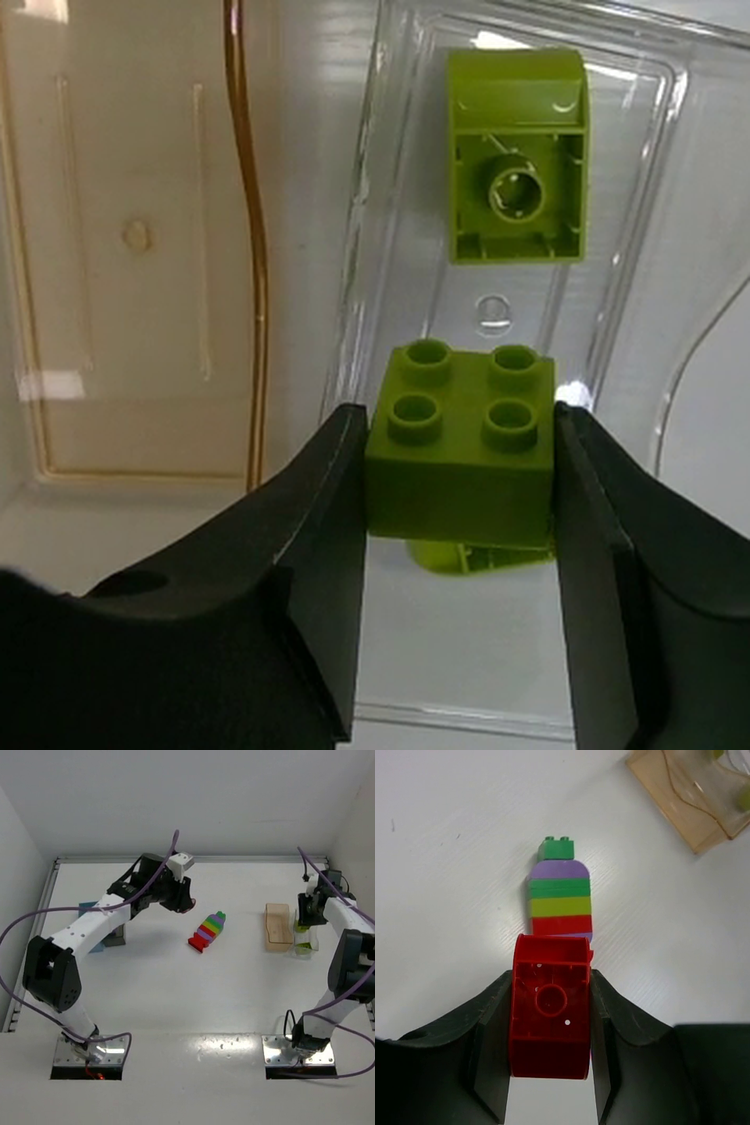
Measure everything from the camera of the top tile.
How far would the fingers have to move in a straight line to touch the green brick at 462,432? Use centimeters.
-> 0.7 cm.
